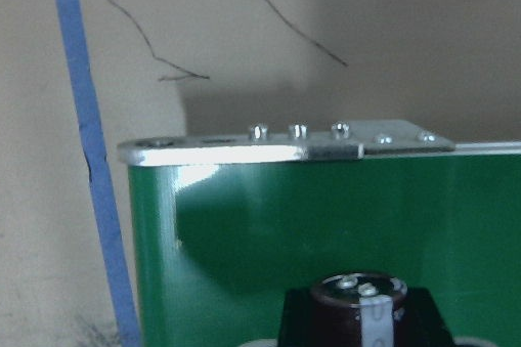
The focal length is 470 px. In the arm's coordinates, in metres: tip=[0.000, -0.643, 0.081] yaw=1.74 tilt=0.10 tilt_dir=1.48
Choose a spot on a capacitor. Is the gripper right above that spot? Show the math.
Capacitor: at (358, 342)
Where the gripper would land: (355, 317)
Error right in the image ≈ -0.004 m
Error up in the image ≈ 0.006 m (as if seen from straight overhead; perspective puts the point's pixel below the landing spot)
Image right, in the arm's axes = (cos(yaw), sin(yaw)) = (cos(1.74), sin(1.74)) = (-0.168, 0.986)
Image up, in the arm's axes = (-sin(yaw), cos(yaw)) = (-0.986, -0.168)
Move = error right × image right + error up × image up = -0.004 × (-0.168, 0.986) + 0.006 × (-0.986, -0.168) = (-0.005, -0.005) m
Goal = tip + move = (0.000, -0.643) + (-0.005, -0.005) = (-0.005, -0.648) m
Length of the move = √((-0.005)² + (-0.005)²) = 0.007 m
Lined up (within 0.02 m)? 0.007 < 0.02, so yes
